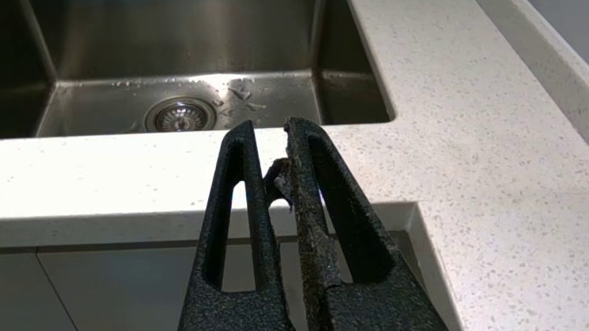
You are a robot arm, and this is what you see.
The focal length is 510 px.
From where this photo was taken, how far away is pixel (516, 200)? Close to 44.4 centimetres.
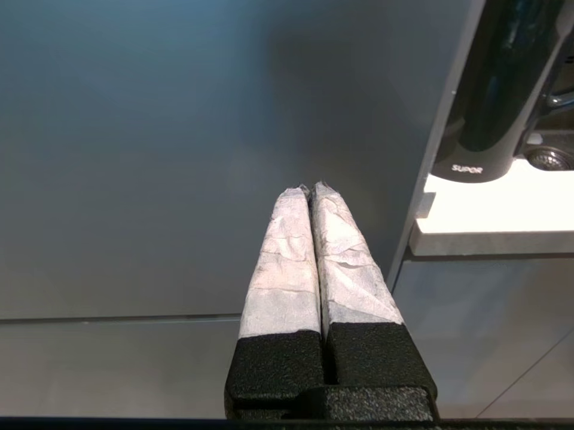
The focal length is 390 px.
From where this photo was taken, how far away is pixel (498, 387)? Close to 82.7 centimetres.
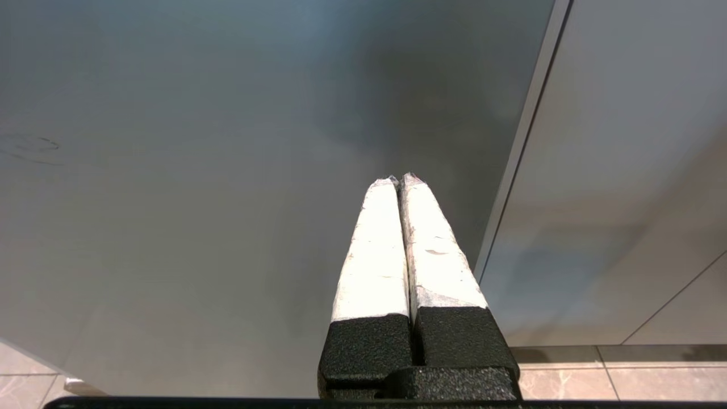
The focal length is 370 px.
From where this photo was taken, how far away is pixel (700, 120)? Close to 34.7 centimetres.
